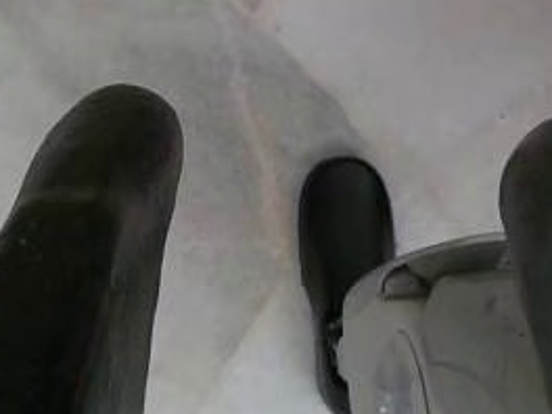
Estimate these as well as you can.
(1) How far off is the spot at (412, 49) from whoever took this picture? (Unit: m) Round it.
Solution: 0.64 metres
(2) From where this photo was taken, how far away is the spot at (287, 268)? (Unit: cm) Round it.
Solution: 66 centimetres
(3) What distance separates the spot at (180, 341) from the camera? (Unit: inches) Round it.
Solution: 26 inches
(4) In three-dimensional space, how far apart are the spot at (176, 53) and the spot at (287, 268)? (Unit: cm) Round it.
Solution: 18 centimetres
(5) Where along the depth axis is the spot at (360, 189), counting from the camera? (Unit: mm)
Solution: 633 millimetres
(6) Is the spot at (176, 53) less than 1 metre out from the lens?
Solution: yes
